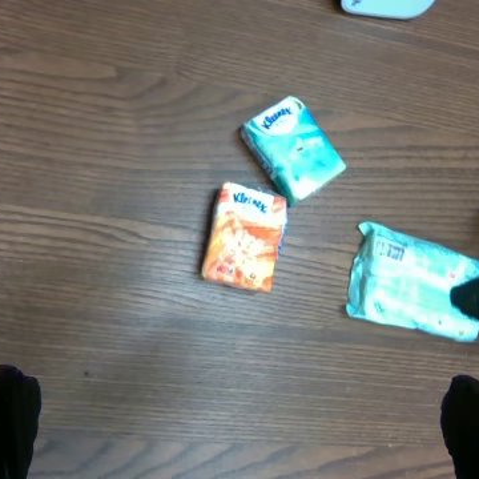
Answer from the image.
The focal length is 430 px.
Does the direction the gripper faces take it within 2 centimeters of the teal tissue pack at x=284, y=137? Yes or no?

no

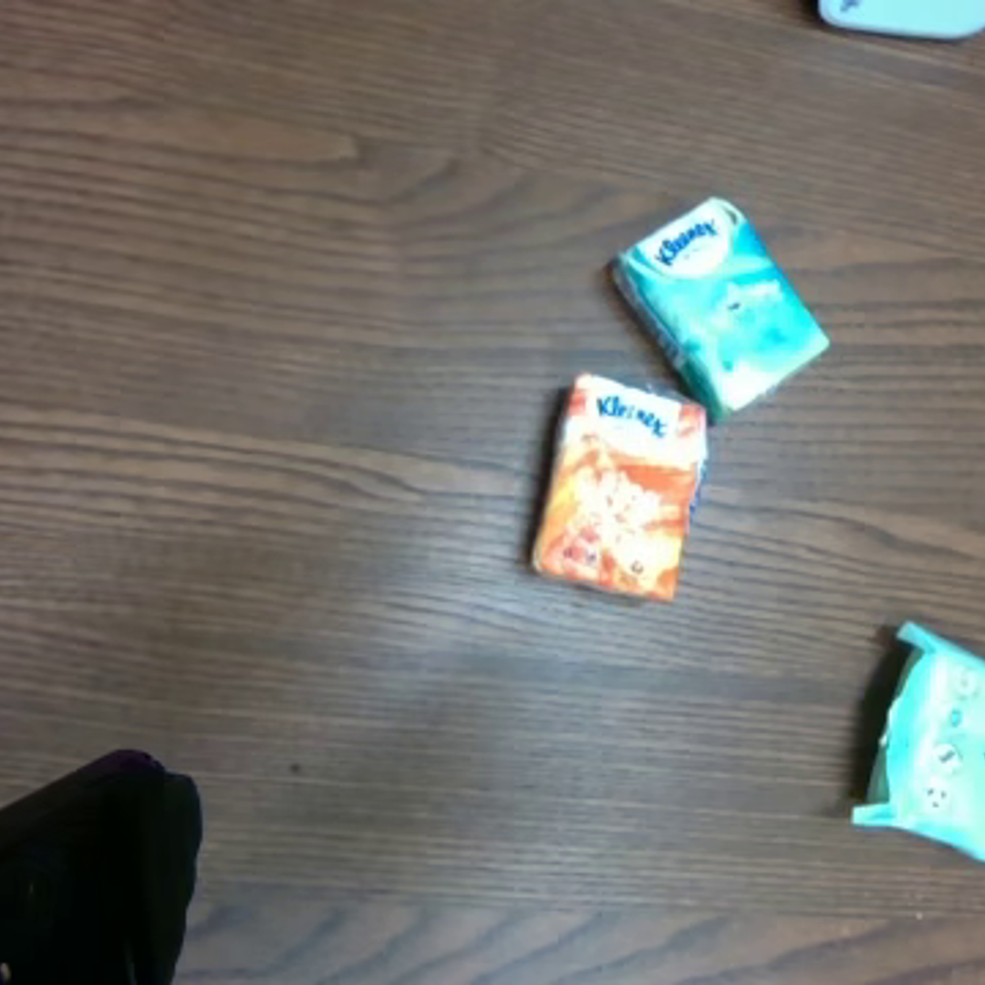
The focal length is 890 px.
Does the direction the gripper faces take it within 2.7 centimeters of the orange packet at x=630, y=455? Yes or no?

no

